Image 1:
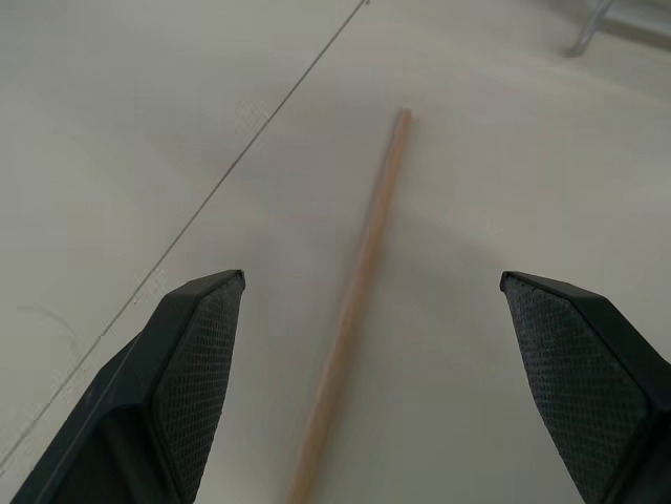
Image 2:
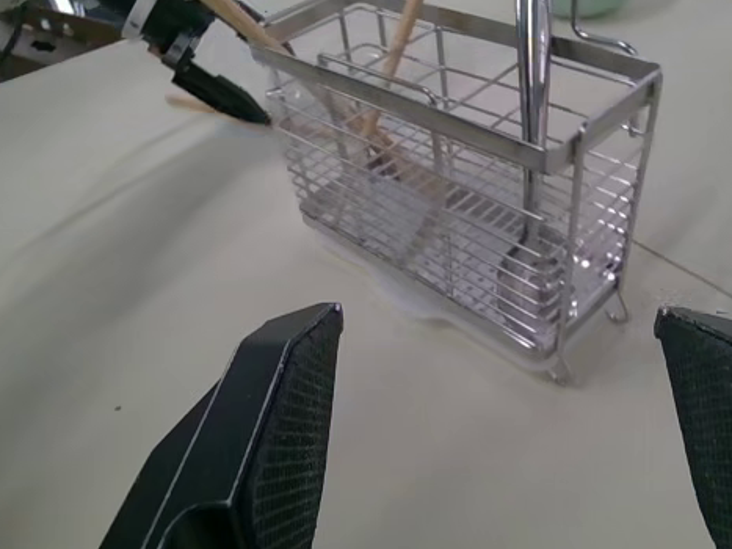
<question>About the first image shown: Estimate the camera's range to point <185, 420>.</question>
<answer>about 6.6 centimetres</answer>
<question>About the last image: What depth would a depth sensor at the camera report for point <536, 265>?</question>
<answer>about 29.2 centimetres</answer>
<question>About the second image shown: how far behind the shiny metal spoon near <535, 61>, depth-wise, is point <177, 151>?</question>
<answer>about 26.7 centimetres</answer>
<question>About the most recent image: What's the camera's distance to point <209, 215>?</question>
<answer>about 46.6 centimetres</answer>
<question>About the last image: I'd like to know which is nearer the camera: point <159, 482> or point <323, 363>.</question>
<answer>point <159, 482></answer>
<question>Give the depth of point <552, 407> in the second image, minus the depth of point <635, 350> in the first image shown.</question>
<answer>23.2 centimetres</answer>
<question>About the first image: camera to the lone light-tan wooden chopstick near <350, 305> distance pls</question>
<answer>about 13.5 centimetres</answer>
